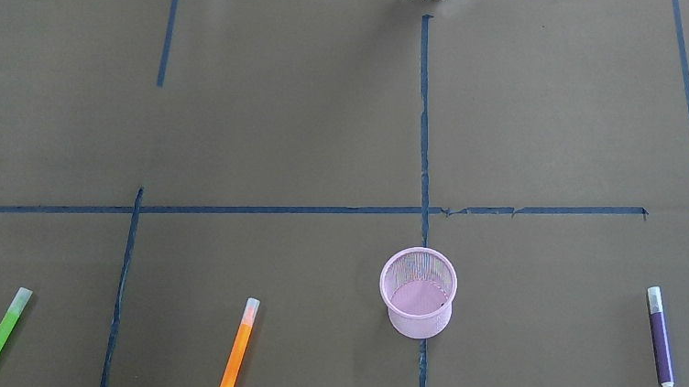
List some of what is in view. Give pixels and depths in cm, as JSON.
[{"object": "purple highlighter pen", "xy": [661, 347], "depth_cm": 82.4}]
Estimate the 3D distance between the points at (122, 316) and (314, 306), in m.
0.249
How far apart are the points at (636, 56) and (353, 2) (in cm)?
45.7
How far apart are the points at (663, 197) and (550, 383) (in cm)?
32.1
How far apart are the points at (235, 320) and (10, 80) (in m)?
0.541
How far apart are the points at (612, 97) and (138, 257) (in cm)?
72.0
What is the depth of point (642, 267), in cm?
86.8
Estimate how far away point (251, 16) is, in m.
1.021
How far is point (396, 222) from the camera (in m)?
0.891
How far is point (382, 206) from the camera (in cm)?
89.9
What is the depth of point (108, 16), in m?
1.017
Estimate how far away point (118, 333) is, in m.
0.827
